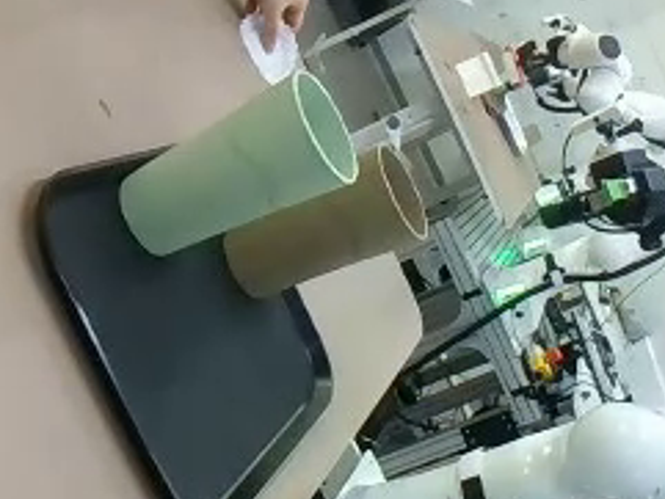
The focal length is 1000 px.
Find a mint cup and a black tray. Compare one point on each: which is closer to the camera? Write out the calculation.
Mint cup: pixel (277, 153), depth ≈ 64.7 cm
Black tray: pixel (216, 379), depth ≈ 74.4 cm
Comparison: 64.7 < 74.4
Closer to the camera: mint cup
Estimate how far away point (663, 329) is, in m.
2.790
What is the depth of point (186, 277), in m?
0.756
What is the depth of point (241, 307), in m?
0.829
